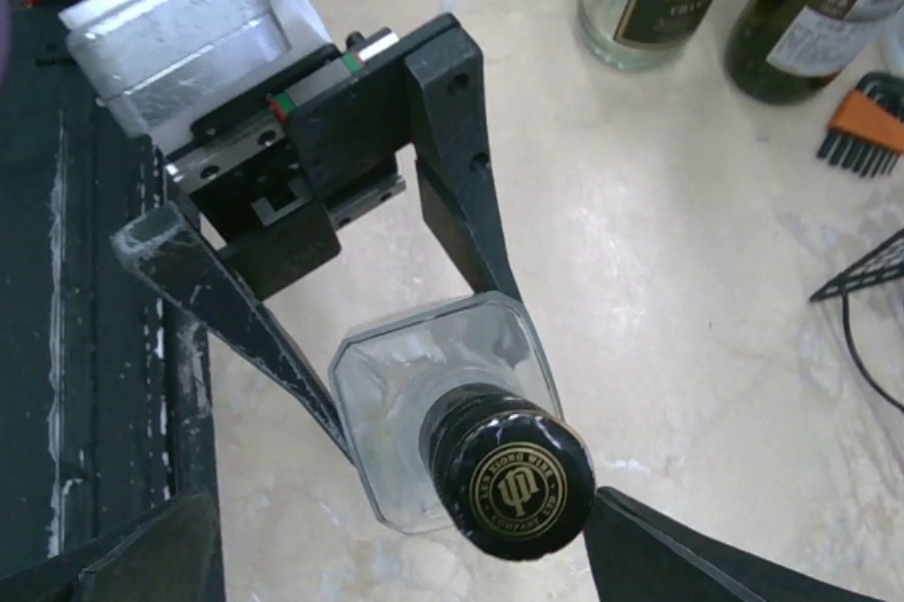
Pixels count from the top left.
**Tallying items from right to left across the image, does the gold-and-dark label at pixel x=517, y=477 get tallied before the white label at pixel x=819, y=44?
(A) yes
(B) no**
B

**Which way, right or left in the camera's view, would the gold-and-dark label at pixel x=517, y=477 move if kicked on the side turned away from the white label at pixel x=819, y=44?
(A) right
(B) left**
A

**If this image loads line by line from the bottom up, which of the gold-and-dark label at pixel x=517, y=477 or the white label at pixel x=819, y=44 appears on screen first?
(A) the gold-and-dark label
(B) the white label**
A

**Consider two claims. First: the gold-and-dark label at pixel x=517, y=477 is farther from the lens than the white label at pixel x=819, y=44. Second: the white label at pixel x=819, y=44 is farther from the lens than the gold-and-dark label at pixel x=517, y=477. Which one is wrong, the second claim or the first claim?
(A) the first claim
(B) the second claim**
A

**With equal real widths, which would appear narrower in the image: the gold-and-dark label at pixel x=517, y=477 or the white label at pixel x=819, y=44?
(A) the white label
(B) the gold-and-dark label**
A

